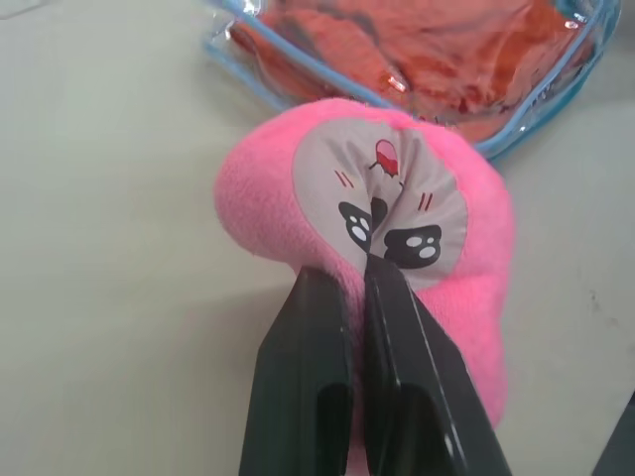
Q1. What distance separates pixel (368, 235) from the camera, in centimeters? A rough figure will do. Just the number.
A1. 9

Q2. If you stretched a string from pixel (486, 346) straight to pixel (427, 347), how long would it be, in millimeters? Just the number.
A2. 43

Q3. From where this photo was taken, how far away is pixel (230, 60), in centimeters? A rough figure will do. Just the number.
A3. 23

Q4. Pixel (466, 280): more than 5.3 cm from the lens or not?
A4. Yes.

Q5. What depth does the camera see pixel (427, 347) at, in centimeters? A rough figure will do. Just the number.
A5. 6

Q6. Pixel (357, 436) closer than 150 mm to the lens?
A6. Yes.

